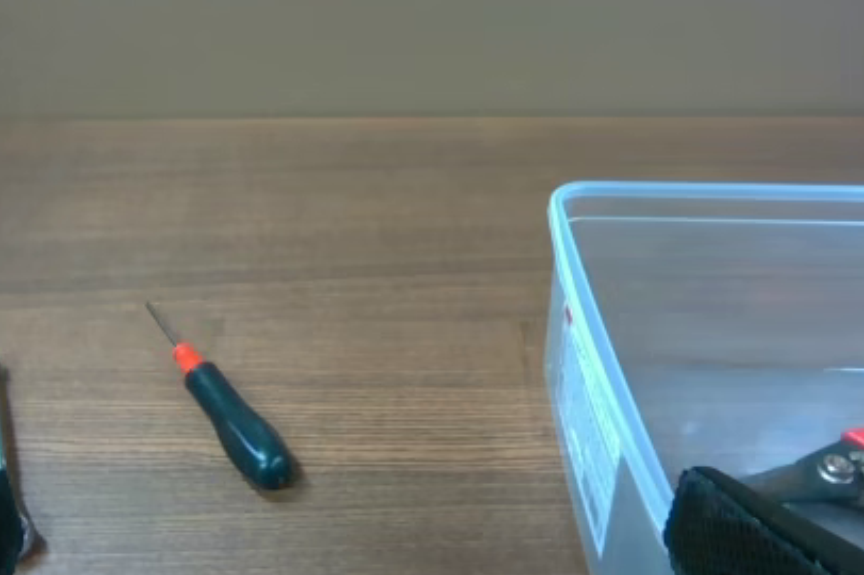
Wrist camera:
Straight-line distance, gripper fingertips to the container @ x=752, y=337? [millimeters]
311 mm, roughly.
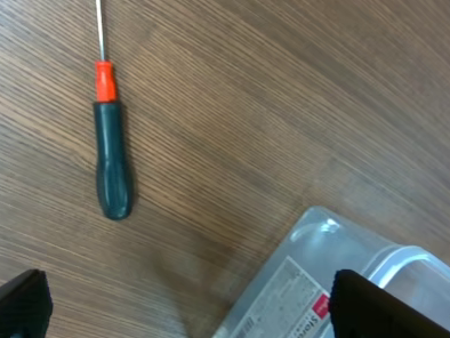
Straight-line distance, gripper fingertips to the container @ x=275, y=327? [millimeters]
168 mm, roughly.
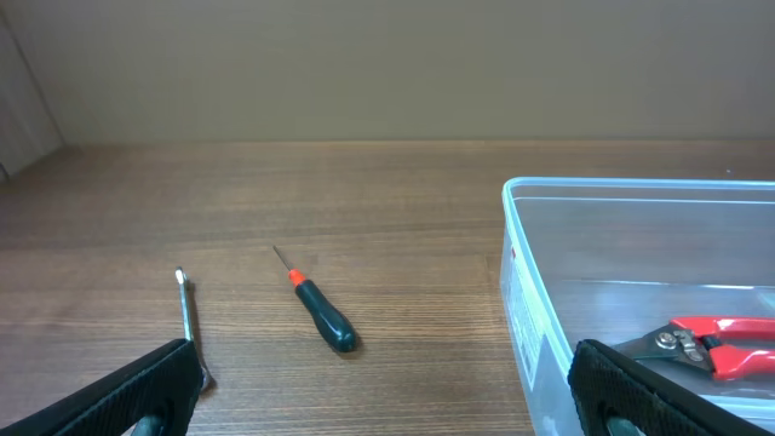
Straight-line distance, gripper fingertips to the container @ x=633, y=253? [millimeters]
311 mm, roughly.
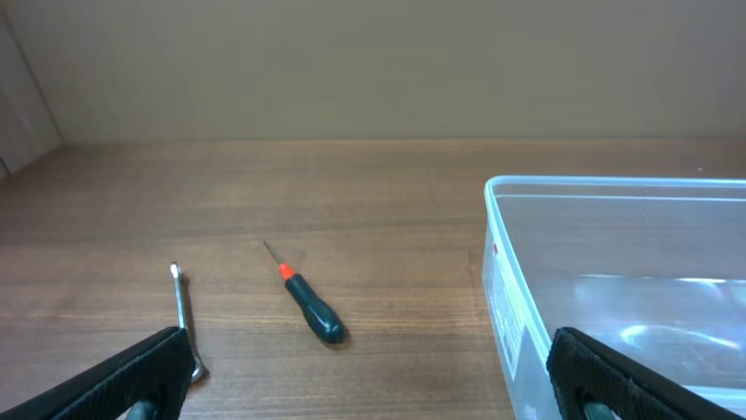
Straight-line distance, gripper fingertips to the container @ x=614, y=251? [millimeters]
318 mm, roughly.
